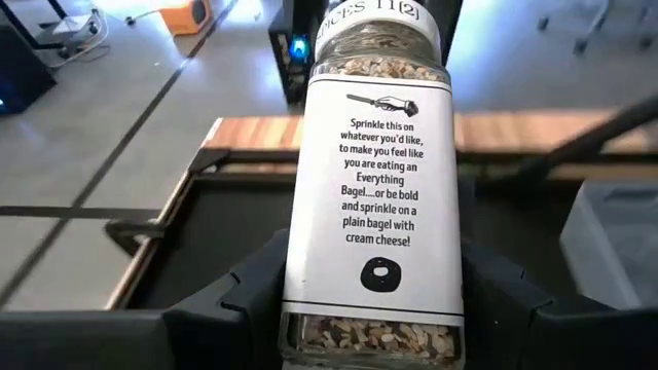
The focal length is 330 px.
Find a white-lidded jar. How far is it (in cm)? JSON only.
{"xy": [373, 307], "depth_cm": 7.4}
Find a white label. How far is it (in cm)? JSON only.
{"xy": [373, 266], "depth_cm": 7.7}
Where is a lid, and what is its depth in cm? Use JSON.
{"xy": [348, 16], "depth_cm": 10.4}
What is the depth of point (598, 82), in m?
1.882
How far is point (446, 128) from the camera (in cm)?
8.8
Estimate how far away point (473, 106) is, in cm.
189.0
